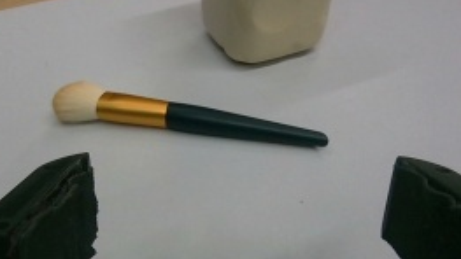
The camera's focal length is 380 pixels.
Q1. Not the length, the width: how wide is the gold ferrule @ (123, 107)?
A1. 2.0 centimetres

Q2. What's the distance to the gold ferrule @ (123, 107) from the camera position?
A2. 24.3 centimetres

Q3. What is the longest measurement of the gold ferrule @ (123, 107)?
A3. 4.5 centimetres

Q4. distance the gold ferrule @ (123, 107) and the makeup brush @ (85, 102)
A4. 2.5 centimetres

